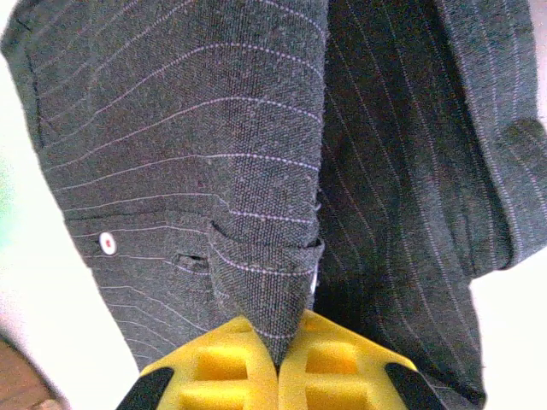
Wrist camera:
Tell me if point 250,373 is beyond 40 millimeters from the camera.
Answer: yes
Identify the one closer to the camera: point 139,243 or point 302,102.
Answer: point 302,102
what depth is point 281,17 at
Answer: 71 millimeters
